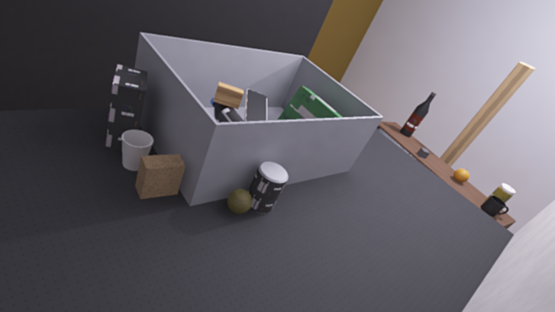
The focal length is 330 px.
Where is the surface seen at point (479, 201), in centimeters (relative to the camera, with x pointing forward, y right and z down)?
(174.9, 106.0, 23.6)

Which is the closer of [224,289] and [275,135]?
[224,289]

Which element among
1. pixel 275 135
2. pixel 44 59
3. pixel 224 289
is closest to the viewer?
pixel 224 289

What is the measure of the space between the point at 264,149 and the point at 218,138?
0.477ft

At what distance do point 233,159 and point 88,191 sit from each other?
299 mm

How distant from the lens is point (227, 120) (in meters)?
0.950

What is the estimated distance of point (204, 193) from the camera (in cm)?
73.2

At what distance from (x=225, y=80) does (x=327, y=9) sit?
85.0 centimetres

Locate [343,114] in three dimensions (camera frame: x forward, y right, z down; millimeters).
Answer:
(1123, 220, -139)

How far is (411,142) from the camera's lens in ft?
6.781

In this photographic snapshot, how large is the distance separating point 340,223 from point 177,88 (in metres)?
0.536

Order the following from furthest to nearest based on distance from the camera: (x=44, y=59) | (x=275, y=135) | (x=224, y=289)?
(x=44, y=59) > (x=275, y=135) > (x=224, y=289)

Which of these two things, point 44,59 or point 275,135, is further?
point 44,59

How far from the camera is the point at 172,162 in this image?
2.271 feet

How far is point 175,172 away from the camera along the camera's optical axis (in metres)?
0.695

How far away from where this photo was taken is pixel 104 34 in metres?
1.061

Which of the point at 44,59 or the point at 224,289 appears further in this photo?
the point at 44,59

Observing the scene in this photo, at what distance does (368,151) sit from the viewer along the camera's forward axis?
1.325m

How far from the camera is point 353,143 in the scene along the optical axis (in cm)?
101.7

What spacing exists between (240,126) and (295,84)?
2.172ft

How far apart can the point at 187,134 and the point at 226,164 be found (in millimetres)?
104

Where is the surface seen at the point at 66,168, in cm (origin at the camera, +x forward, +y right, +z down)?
(68.2, -44.1, 2.7)

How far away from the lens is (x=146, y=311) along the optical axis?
1.695ft
